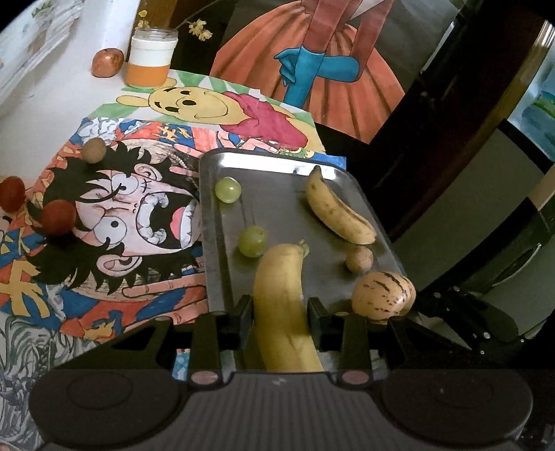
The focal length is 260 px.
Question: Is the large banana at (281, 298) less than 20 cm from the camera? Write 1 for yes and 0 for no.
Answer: 1

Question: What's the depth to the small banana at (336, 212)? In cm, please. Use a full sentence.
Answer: From where the picture was taken, the small banana at (336, 212) is about 26.4 cm away.

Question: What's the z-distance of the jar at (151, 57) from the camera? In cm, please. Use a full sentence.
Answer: From where the picture was taken, the jar at (151, 57) is about 30.7 cm away.

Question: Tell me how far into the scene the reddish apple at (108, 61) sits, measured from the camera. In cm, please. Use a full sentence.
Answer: From the viewpoint of this photo, the reddish apple at (108, 61) is 30.5 cm away.

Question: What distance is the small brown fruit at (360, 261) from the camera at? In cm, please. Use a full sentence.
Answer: From the viewpoint of this photo, the small brown fruit at (360, 261) is 23.8 cm away.

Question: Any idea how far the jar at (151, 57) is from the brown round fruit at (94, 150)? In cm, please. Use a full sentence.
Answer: The segment joining the jar at (151, 57) and the brown round fruit at (94, 150) has a length of 23.9 cm.

